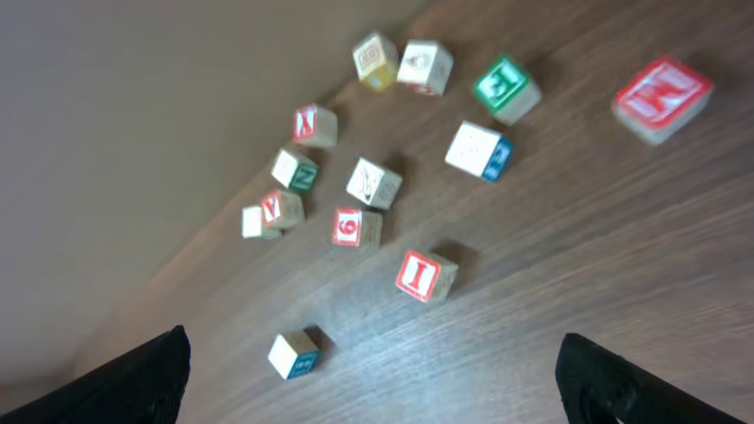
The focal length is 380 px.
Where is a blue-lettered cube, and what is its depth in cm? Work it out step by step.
Location: (480, 151)
Endpoints: (453, 139), (506, 163)
Apparent size = √((506 − 453)² + (163 − 139)²) = 58 px
Real size ≈ 4.2 cm
Depth = focal length × real size ÷ apparent size = 380 × 4.2 ÷ 58 = 27.5 cm
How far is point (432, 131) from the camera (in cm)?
32.1
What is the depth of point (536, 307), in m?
0.258
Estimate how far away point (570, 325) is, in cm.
24.4
